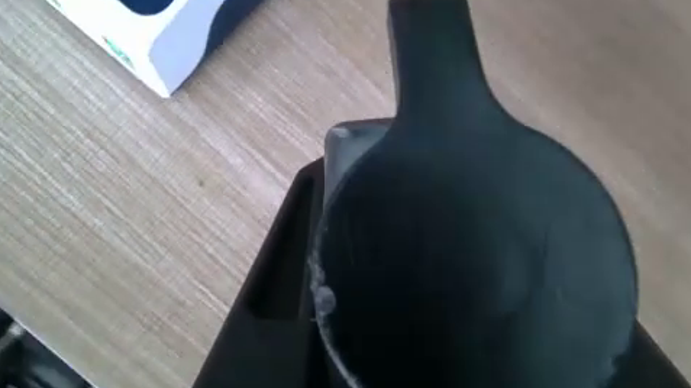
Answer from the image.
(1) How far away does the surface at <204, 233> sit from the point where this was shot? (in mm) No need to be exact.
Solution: 245mm.
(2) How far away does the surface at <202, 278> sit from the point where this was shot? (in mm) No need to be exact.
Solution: 243mm.
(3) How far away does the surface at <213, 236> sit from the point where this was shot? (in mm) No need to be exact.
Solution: 245mm.
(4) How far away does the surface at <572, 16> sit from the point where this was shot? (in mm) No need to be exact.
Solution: 280mm.
